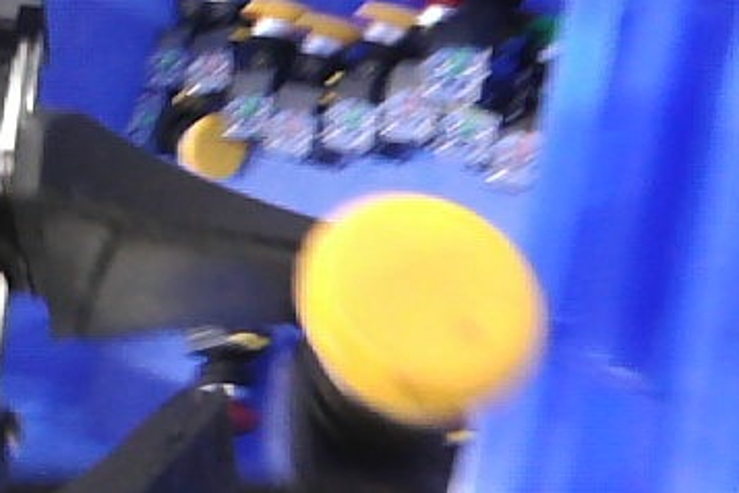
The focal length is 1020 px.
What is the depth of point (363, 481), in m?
0.183
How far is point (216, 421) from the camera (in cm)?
10.8
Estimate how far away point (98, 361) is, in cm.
60.4
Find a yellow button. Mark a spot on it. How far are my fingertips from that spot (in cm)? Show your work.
Where the fingertips would meet: pixel (495, 453), depth ≈ 11.7 cm
Yellow button: pixel (419, 301), depth ≈ 15.9 cm
Ahead = object depth − fingertip depth = 15.9 − 11.7 = 4.2 cm
Right of the fingertips ≈ -1.1 cm
Down from the fingertips ≈ -1.2 cm
Straight-line distance = √(ahead² + right² + down²) = √(4.2² + (-1.1)² + (-1.2)²) = 4.5 cm
